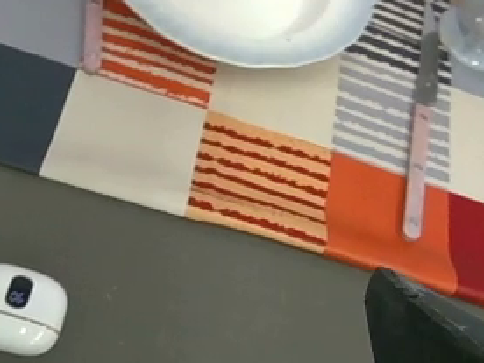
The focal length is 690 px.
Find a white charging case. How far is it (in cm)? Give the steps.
Position in the image: (18, 300)
Edge pixels: (0, 350), (27, 270)
Apparent size = √((27 - 0)² + (350 - 270)²) = 84 px
Real size ≈ 4.4 cm
Depth = focal length × real size / apparent size = 690 × 4.4 / 84 = 36.1 cm
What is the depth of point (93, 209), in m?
0.421
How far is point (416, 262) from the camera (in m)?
0.447
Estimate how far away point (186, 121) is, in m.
0.463
